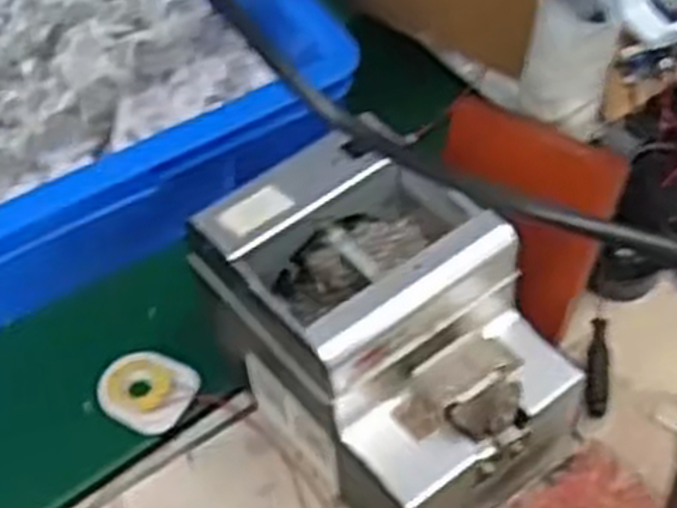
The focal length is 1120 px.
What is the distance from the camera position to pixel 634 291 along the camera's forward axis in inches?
28.89

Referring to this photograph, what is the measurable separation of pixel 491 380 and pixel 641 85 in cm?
31.5

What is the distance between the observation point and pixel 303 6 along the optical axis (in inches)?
29.98

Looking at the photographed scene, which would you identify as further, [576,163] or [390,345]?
[576,163]

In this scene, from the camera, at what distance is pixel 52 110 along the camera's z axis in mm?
792

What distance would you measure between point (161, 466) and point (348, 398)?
153 millimetres

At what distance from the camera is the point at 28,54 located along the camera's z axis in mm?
846

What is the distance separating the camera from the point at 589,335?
0.711m

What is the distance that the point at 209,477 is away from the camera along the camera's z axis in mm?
654

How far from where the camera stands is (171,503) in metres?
0.645

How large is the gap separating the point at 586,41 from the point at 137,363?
33.9cm

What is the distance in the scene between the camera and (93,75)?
2.644ft

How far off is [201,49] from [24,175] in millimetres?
149

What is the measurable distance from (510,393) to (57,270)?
1.013ft

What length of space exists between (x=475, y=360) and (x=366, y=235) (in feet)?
0.331

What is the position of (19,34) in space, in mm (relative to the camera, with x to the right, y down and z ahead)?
(-249, -171, 866)

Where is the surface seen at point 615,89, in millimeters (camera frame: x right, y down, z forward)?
(196, -116, 797)

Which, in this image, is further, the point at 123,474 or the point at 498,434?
the point at 123,474

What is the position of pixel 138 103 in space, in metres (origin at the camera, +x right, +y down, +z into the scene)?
(-0.131, -0.099, 0.730)

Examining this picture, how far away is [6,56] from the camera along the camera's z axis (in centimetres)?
84.8
